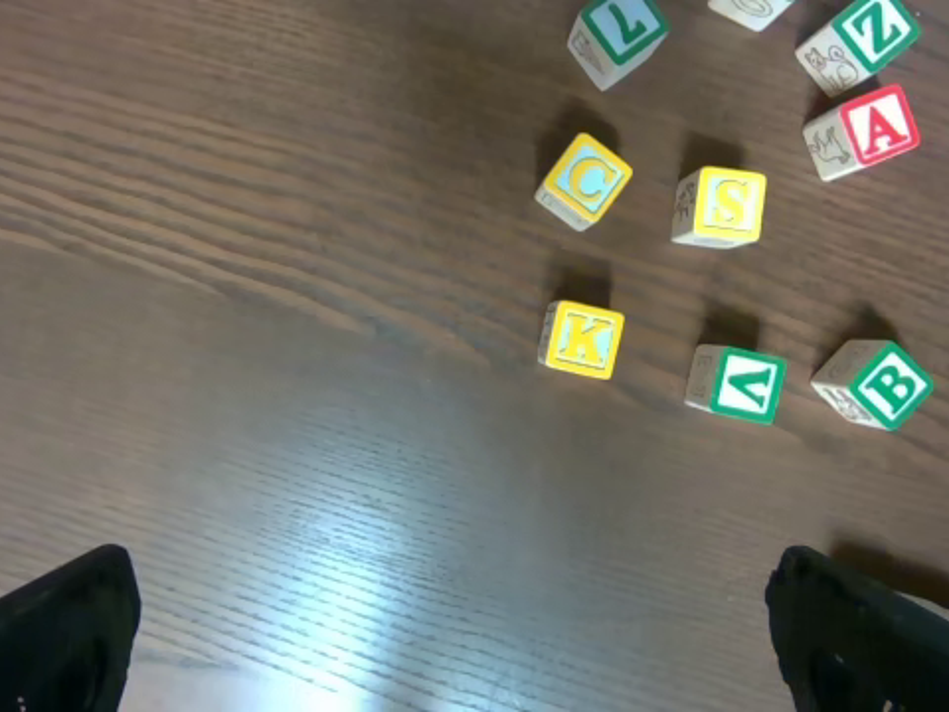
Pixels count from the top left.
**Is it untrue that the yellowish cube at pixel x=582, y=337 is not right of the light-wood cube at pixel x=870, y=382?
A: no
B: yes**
A

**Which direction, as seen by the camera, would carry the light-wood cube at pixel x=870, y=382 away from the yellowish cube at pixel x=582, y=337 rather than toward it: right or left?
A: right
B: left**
A

